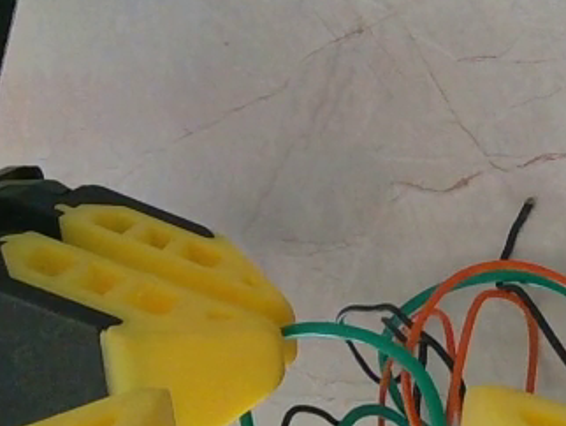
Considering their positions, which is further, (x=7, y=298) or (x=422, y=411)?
(x=422, y=411)

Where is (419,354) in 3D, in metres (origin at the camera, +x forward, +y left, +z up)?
(0.186, -0.036, -0.037)

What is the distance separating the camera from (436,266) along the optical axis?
18.3 centimetres

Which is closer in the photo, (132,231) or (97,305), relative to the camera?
(97,305)

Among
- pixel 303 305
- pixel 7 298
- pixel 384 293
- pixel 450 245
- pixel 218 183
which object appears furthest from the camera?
pixel 218 183

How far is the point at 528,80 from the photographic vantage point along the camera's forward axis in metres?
0.156

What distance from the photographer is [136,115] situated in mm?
297

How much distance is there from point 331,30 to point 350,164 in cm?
4.0

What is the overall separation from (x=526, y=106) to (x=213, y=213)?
0.135m

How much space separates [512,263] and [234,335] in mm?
67

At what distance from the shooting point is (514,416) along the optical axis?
8.1 cm

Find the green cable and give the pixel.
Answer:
(340,335)

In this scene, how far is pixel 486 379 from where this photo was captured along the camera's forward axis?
6.94 inches

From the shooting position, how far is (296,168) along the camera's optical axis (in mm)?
222

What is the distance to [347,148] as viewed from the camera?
203 mm

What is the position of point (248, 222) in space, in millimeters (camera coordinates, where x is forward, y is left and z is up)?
(245, 12, -3)

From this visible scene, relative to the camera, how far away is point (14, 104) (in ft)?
1.332

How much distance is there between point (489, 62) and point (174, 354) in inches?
3.89
